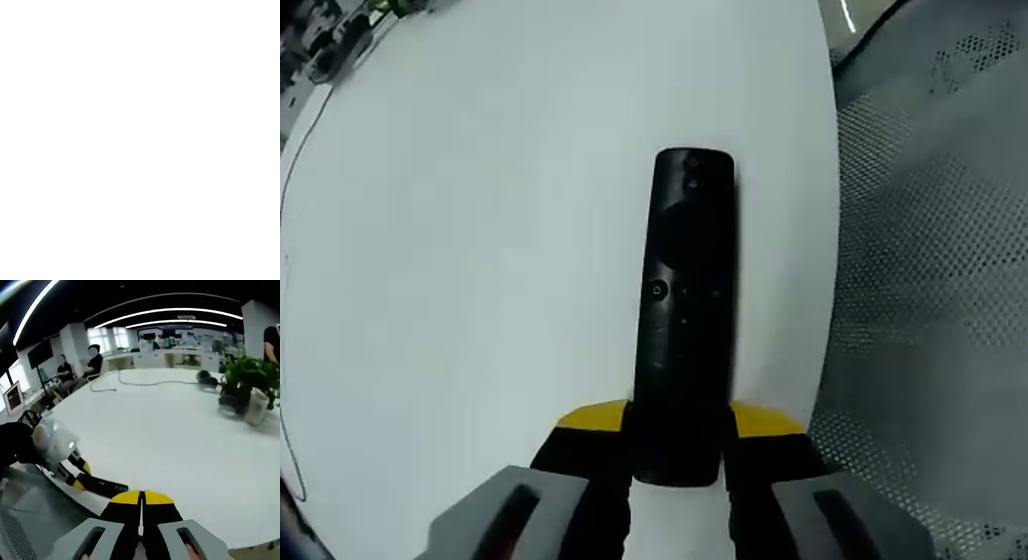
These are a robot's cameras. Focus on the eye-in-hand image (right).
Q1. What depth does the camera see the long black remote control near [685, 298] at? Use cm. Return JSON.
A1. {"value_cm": 11.2}

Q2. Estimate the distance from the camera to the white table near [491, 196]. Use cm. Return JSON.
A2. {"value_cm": 14.7}

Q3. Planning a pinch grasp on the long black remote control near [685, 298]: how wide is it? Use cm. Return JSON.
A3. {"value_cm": 3.6}

